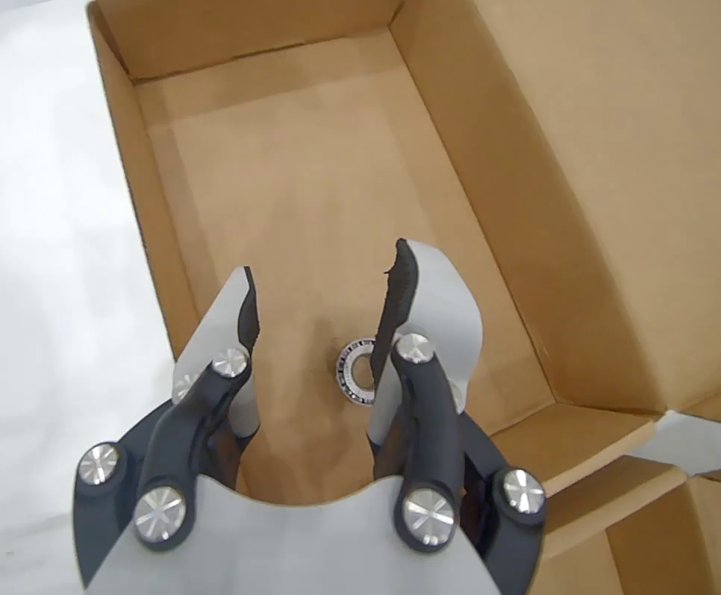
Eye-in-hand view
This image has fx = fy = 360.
Checking: how far is the point at (x=285, y=107) from my camera right now, in inches?
9.1 in
Where along the depth axis is the point at (x=226, y=415), counting from the camera, in inches?
3.1 in
what is distance of the point at (x=133, y=311) to the camera
Answer in inches.
7.8 in
Pick the farther one: the point at (x=531, y=22) or the point at (x=421, y=540).
the point at (x=531, y=22)
what is distance between the point at (x=133, y=311) and the point at (x=226, y=415)
Answer in inches.
6.3 in
Given 4 in, is the point at (x=232, y=145) nearer the camera than that? Reply YES or NO.
NO
